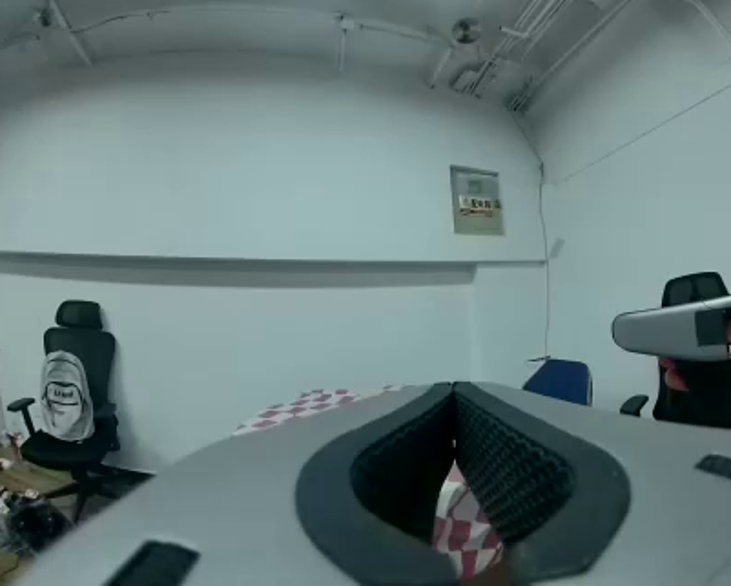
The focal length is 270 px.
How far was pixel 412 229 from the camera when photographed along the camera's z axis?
1740 millimetres

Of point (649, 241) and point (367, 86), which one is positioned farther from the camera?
point (367, 86)

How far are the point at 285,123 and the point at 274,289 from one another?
106.1 cm

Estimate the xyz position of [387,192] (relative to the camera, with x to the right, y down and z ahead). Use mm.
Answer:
(124, -652, 1726)

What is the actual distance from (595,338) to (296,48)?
309.1 centimetres

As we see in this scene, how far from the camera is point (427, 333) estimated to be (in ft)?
6.125

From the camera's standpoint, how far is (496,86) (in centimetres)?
180.8

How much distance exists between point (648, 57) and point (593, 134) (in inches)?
27.26

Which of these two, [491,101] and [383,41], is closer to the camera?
[383,41]

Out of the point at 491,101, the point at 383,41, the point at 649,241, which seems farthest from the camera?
the point at 491,101

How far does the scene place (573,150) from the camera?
1552 millimetres

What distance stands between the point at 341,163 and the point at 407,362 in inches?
53.95

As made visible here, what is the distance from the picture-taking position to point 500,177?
1.898 m

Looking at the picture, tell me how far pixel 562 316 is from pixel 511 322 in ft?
1.519

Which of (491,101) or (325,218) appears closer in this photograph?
(325,218)

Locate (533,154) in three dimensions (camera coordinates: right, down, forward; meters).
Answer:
(1.480, -1.265, 1.978)

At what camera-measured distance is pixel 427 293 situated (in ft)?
6.205

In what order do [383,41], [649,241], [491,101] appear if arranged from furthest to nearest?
[491,101] → [383,41] → [649,241]

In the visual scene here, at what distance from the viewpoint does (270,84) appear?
1633mm

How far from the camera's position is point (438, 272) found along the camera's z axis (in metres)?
1.919

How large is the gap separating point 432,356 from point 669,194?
1.869 meters

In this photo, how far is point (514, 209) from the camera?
6.244 feet

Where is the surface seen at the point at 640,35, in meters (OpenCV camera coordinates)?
(1.695, -1.702, 0.722)
